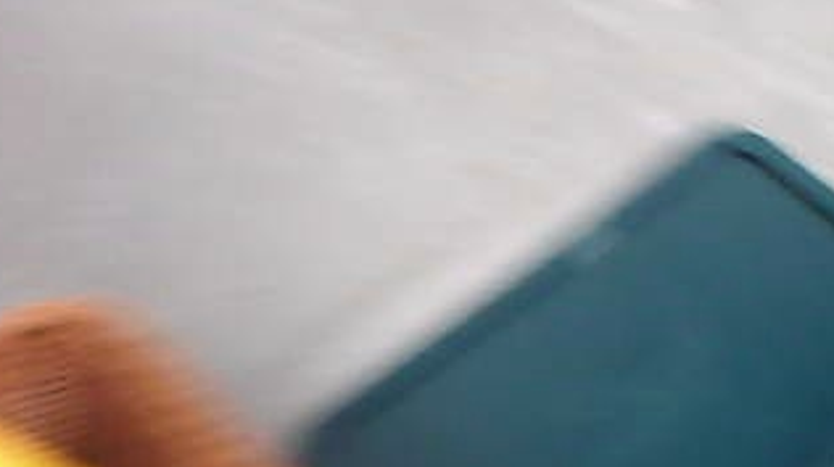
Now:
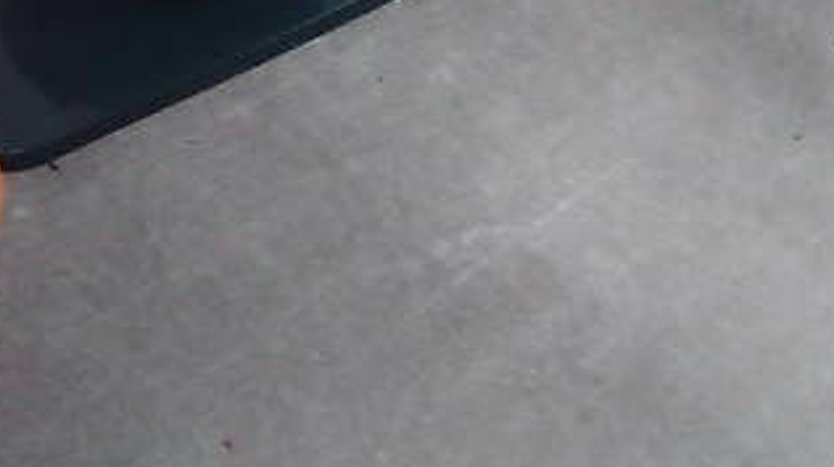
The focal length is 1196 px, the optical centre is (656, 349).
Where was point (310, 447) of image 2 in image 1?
out of view
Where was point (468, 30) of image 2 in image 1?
out of view
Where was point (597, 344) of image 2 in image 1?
out of view
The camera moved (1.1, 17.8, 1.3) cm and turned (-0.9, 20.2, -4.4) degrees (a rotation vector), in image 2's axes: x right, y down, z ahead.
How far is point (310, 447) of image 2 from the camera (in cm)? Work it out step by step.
In image 1: out of view, so can't triangulate
Depth by eye ≈ 37.0 cm
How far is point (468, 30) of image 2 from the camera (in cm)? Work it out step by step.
In image 1: out of view, so can't triangulate
Depth by eye ≈ 48.5 cm
